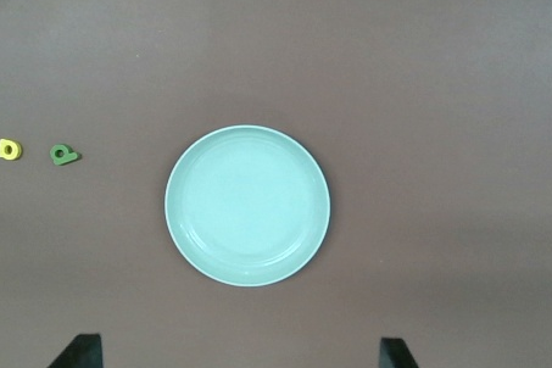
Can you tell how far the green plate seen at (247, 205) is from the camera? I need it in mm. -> 588 millimeters
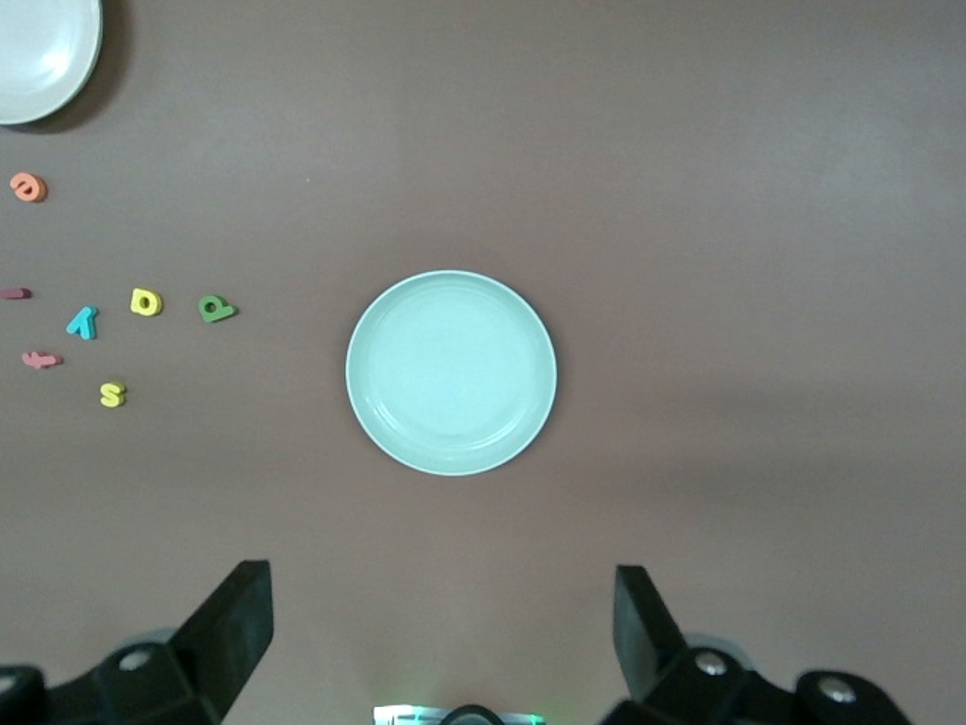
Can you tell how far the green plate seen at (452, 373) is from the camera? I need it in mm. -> 572 millimeters
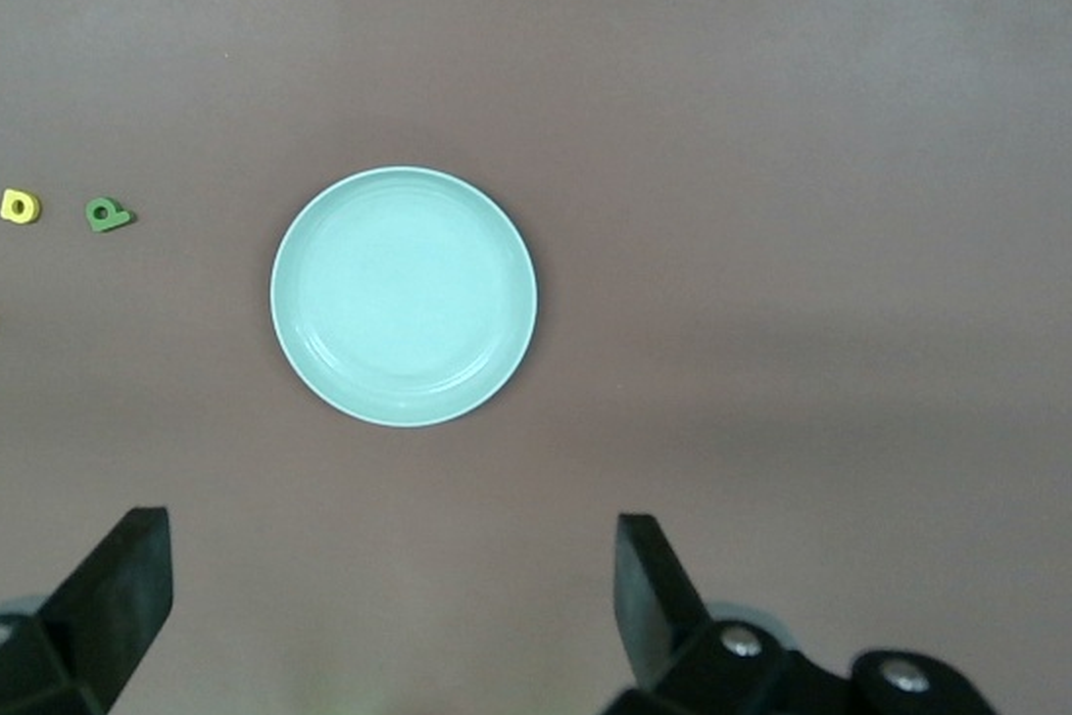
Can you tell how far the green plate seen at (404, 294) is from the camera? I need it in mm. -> 587 millimeters
